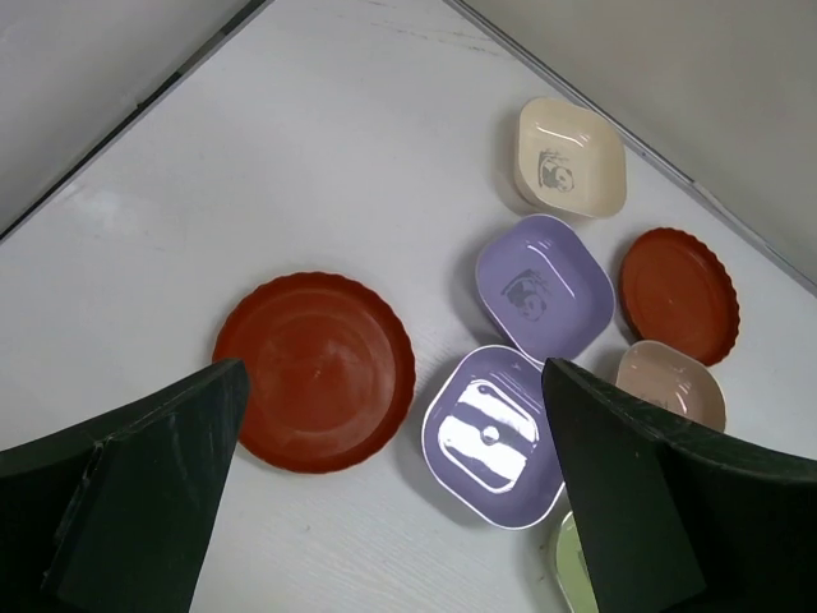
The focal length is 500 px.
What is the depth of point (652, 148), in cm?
66.7
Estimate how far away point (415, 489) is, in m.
0.44
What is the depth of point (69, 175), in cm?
42.9
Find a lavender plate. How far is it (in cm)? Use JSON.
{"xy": [489, 450], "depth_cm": 47.2}
